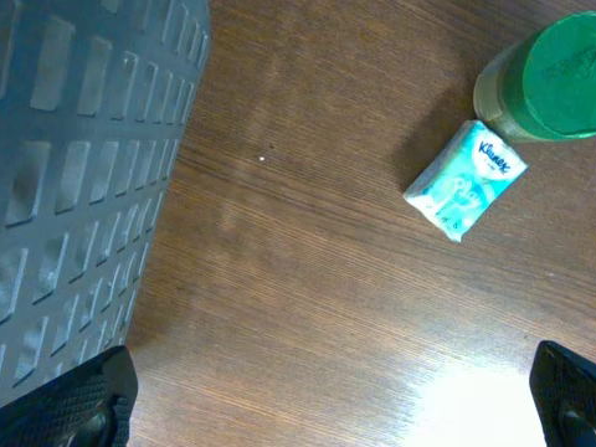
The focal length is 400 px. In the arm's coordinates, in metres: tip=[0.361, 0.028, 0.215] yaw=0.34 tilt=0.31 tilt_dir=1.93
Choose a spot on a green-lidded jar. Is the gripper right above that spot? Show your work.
Green-lidded jar: pixel (556, 88)
Where the gripper would land: (336, 224)
Offset right in the image: about 0.119 m
Offset up in the image: about 0.090 m
Image right, in the arm's axes = (cos(yaw), sin(yaw)) = (cos(0.34), sin(0.34)) = (0.943, 0.333)
Image up, in the arm's axes = (-sin(yaw), cos(yaw)) = (-0.333, 0.943)
Move = offset right * image right + offset up * image up = 0.119 * (0.943, 0.333) + 0.090 * (-0.333, 0.943) = (0.082, 0.124) m
New position = tip + move = (0.361, 0.028) + (0.082, 0.124) = (0.443, 0.152) m
Distance to move = sqrt(0.082^2 + 0.124^2) = 0.149 m
Lined up (within 0.02 m)? 0.149 >= 0.02, so no
